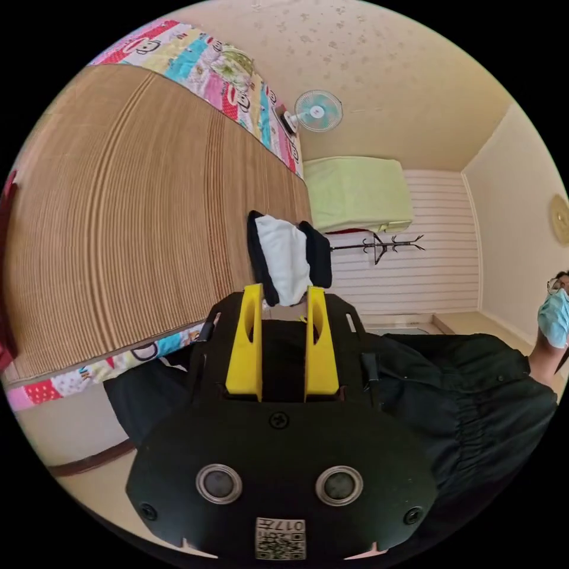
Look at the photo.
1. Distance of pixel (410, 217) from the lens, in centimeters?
About 191.9 cm.
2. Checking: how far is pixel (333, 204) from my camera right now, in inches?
About 85.2 in from the camera.
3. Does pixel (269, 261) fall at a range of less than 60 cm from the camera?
No
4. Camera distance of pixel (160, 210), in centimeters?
34.6 cm.
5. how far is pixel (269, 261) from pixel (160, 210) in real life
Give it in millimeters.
roughly 490 mm
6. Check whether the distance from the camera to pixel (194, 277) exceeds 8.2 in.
Yes
